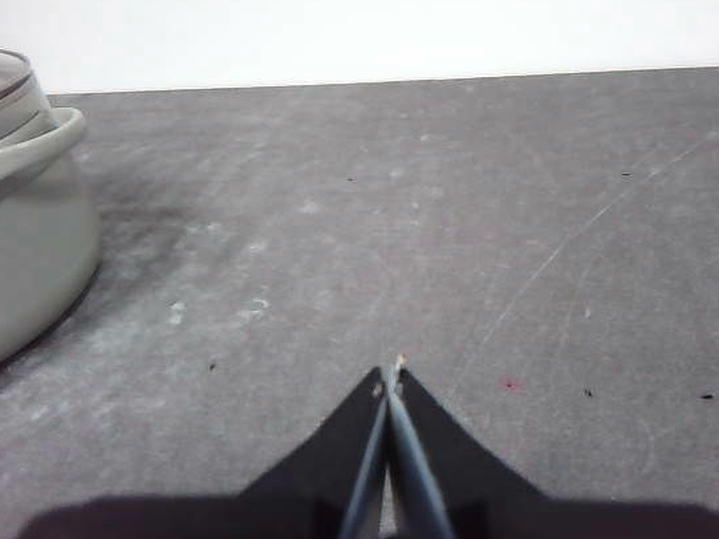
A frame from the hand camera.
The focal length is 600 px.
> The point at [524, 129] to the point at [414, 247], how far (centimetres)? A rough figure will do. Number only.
23
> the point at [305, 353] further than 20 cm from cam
Yep.
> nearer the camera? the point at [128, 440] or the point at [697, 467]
point at [697, 467]
